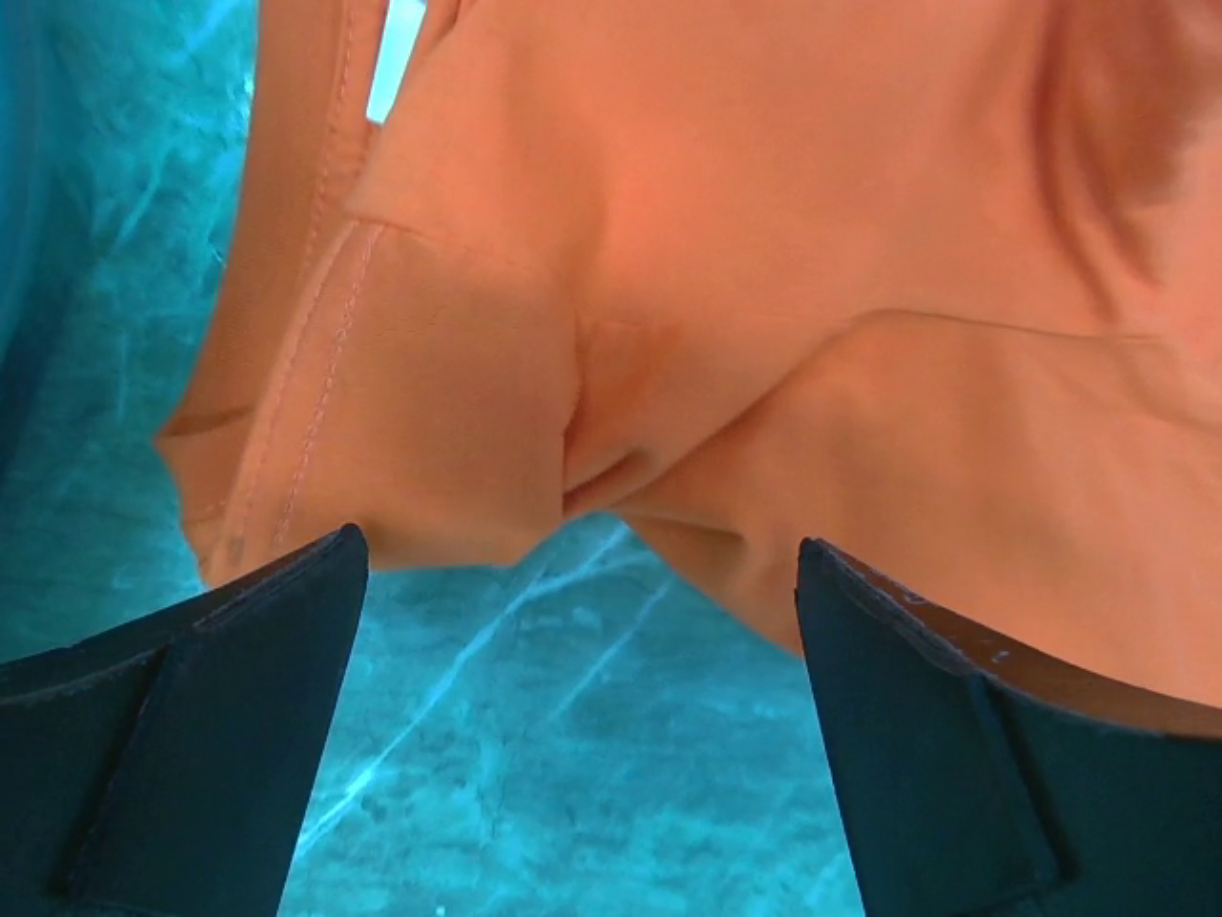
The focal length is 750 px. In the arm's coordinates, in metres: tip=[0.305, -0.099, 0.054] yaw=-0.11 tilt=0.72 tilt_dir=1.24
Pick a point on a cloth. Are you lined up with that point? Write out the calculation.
Cloth: pixel (745, 277)
Where the gripper would land if it went straight down: (562, 518)
Offset right in the image ≈ 0.045 m
Offset up in the image ≈ 0.056 m
Image right, in the arm's axes = (cos(yaw), sin(yaw)) = (cos(-0.11), sin(-0.11)) = (0.994, -0.110)
Image up, in the arm's axes = (-sin(yaw), cos(yaw)) = (0.110, 0.994)
Move = offset right × image right + offset up × image up = 0.045 × (0.994, -0.110) + 0.056 × (0.110, 0.994) = (0.051, 0.051) m
Goal = tip + move = (0.305, -0.099) + (0.051, 0.051) = (0.356, -0.048) m
Distance to move = √(0.051² + 0.051²) = 0.072 m
Lined up (within 0.02 m)? 0.072 ≥ 0.02, so no
